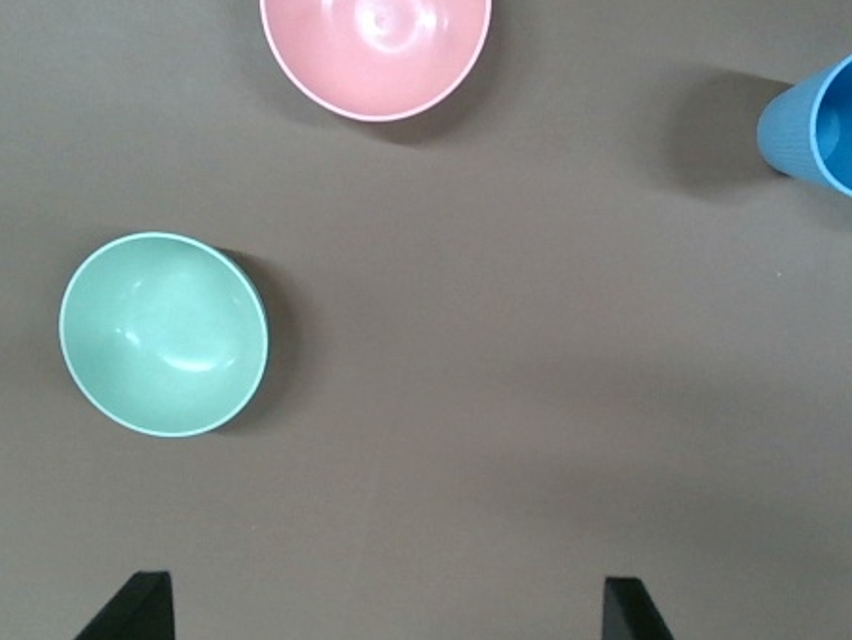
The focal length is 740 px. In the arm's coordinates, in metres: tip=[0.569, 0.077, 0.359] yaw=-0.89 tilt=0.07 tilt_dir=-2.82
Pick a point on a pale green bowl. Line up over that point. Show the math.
Pale green bowl: pixel (162, 318)
Going straight down, the gripper lands at: (436, 315)
Gap right in the image: about -0.195 m
Gap up in the image: about -0.001 m
Image right, in the arm's axes = (cos(yaw), sin(yaw)) = (cos(-0.89), sin(-0.89)) = (0.629, -0.777)
Image up, in the arm's axes = (-sin(yaw), cos(yaw)) = (0.777, 0.629)
Move = gap right * image right + gap up * image up = -0.195 * (0.629, -0.777) + (-0.001) * (0.777, 0.629) = (-0.123, 0.151) m
Goal = tip + move = (0.569, 0.077) + (-0.123, 0.151) = (0.446, 0.228) m
Distance to move = sqrt((-0.123)^2 + 0.151^2) = 0.195 m
Lined up before the move (within 0.02 m)? 0.195 >= 0.02, so no
